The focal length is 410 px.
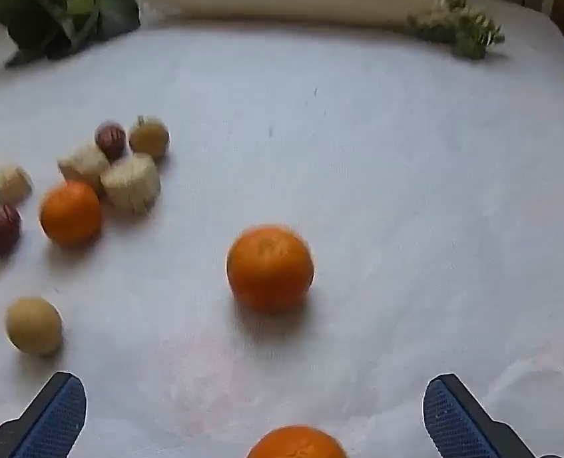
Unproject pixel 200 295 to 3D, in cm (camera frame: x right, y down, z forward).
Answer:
(-3.4, 2.8, 16.8)

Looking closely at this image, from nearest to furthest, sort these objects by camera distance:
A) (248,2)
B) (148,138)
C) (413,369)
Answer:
(413,369), (148,138), (248,2)

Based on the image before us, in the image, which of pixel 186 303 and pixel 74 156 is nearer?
pixel 186 303

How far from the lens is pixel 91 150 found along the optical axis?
19.5cm

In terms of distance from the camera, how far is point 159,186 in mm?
208

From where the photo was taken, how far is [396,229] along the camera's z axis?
0.190 m

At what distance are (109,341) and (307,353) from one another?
81 mm

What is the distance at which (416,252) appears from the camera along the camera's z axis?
0.182 m

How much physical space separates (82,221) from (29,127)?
0.487ft

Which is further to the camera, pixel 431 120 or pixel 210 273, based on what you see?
pixel 431 120

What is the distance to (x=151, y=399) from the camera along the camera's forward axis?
0.138 metres

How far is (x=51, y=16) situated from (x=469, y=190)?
0.415 m

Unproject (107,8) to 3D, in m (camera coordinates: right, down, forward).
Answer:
(-0.174, -0.234, 0.355)

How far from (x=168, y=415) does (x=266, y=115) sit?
185mm

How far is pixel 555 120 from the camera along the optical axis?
262 millimetres

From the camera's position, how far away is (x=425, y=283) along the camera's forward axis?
0.559 ft

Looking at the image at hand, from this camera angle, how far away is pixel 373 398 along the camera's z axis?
139mm

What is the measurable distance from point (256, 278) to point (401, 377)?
0.219ft

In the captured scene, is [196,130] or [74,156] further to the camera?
[196,130]

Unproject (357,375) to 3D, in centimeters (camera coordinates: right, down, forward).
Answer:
(2.9, 5.4, 14.5)

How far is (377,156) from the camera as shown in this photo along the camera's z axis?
22.5cm

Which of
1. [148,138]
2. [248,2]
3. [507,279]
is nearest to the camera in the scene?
[507,279]
